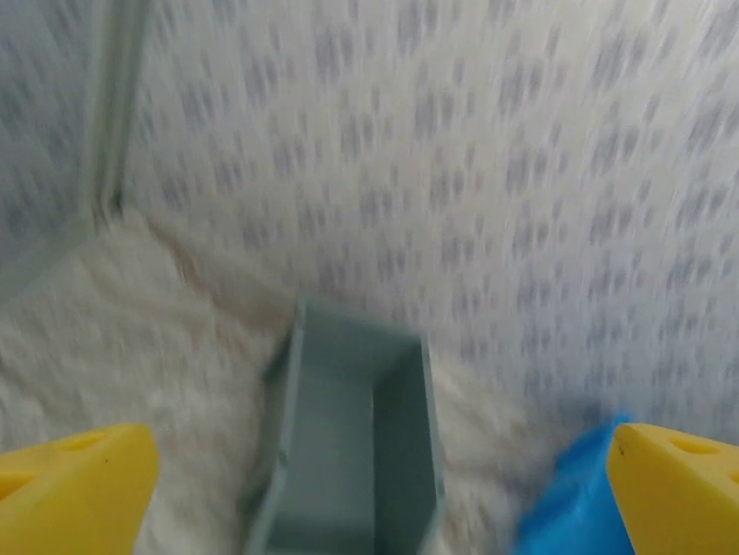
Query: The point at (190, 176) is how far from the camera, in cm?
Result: 57.4 cm
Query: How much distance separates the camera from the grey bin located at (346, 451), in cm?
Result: 49.6 cm
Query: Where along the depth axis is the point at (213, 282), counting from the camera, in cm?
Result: 56.3 cm
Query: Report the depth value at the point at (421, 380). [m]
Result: 0.471 m
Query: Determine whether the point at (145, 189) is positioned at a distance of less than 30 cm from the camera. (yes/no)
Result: no
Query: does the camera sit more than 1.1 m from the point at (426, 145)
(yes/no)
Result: no
